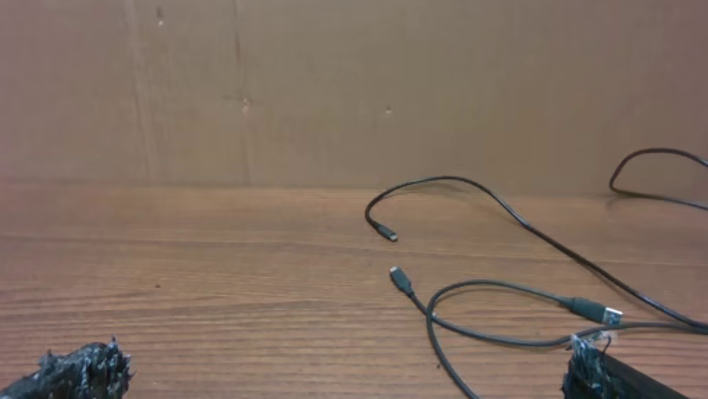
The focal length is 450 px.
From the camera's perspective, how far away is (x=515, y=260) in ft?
1.545

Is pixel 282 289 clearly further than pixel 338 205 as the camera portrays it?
No

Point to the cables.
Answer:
[596,312]

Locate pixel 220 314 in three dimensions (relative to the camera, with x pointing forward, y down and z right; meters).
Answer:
(0.391, 0.101, -0.117)

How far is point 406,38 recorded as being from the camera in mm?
559

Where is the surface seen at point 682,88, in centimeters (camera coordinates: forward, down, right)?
(56.5, -13.9, 41.2)

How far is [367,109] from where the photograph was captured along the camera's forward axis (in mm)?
597

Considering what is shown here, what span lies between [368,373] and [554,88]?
43.7 centimetres

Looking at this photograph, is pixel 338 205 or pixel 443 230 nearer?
pixel 443 230

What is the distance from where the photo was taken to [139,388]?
12.44 inches

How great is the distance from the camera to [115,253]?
1.565ft

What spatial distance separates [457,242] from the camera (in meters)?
0.503

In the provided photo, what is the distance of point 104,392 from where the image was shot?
3.40 inches

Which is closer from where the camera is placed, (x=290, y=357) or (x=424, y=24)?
(x=290, y=357)

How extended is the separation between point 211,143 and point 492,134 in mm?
383

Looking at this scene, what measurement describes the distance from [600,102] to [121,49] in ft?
2.044

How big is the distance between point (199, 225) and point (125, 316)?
0.167 meters

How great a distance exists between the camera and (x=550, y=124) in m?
0.592
